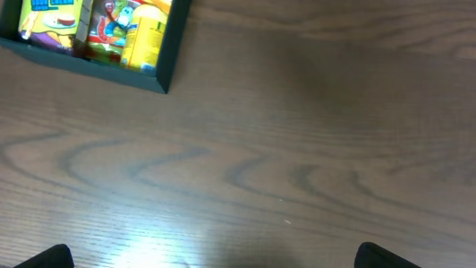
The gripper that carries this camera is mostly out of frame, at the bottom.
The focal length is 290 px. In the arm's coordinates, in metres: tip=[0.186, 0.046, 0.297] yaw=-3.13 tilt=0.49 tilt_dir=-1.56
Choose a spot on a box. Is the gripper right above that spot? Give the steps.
Box: at (155, 83)
Going straight down, the gripper lands at: (209, 198)
Gap right in the image ≈ -0.071 m
Gap up in the image ≈ 0.148 m
Image right, in the arm's axes = (cos(yaw), sin(yaw)) = (cos(-3.13), sin(-3.13)) = (-1.000, -0.012)
Image up, in the arm's axes = (-sin(yaw), cos(yaw)) = (0.012, -1.000)
Move = gap right × image right + gap up × image up = -0.071 × (-1.000, -0.012) + 0.148 × (0.012, -1.000) = (0.073, -0.147) m
Goal = tip + move = (0.186, 0.046) + (0.073, -0.147) = (0.259, -0.101) m
Length of the move = √(0.073² + (-0.147)²) = 0.164 m
Lined up (within 0.02 m)? 0.164 ≥ 0.02, so no
